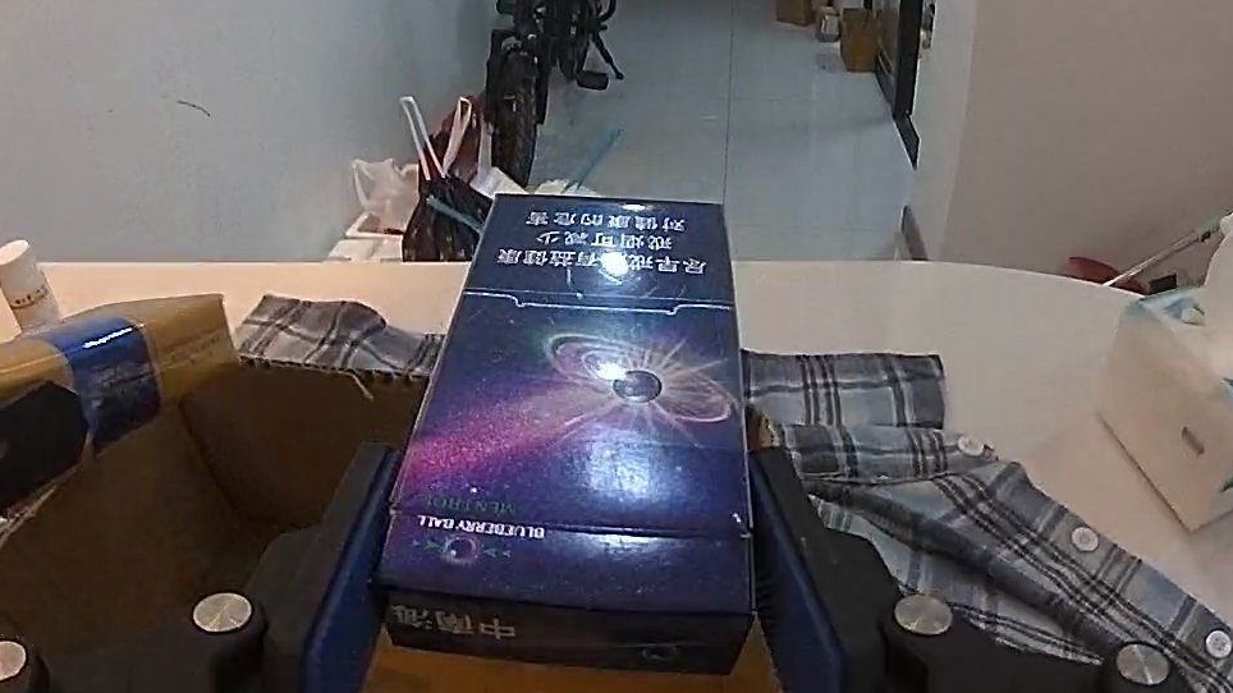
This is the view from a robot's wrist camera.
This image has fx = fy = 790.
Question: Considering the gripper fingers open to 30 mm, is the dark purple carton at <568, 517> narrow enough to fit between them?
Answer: no

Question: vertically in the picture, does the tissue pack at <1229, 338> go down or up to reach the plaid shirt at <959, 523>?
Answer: down

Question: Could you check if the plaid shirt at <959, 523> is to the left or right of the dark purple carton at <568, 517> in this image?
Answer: right

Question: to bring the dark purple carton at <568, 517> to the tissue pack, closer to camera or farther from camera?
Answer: farther

